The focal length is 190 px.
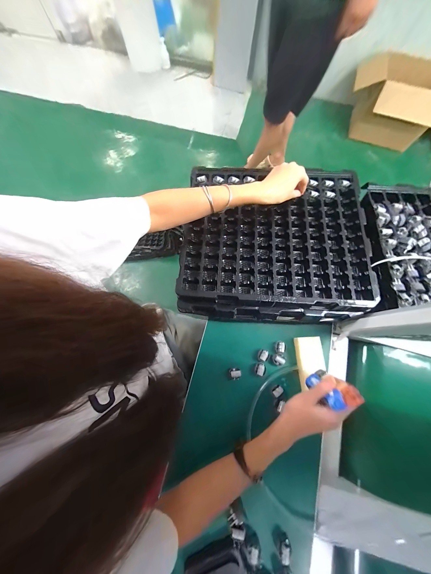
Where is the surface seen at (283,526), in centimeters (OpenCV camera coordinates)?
(12.8, 45.1, 36.0)

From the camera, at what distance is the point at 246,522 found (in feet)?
1.157

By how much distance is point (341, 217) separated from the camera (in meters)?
0.450

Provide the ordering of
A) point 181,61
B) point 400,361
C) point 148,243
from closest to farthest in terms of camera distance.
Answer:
1. point 400,361
2. point 148,243
3. point 181,61

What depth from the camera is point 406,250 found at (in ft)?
1.392

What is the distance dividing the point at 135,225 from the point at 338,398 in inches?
16.85

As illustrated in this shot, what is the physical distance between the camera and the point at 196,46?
1724 mm

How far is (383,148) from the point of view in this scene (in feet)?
5.450

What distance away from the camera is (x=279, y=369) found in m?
0.433

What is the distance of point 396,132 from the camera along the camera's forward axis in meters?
1.518

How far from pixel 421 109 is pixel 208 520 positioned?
2408mm

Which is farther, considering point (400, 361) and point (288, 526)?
point (400, 361)

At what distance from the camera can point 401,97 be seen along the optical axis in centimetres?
134.8

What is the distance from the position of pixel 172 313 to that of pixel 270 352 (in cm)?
30.8

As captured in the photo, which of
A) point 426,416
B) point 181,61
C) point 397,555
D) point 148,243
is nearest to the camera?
point 397,555

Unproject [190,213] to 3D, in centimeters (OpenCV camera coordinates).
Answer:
(-4.8, -14.0, 36.5)

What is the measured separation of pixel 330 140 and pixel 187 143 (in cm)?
139.6

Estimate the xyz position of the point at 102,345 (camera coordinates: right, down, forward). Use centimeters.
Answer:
(-12.8, 6.7, 21.6)

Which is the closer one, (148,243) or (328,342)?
(328,342)

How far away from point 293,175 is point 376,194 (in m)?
0.239

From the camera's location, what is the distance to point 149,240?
121.7 cm

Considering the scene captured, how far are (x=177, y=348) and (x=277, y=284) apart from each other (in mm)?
322
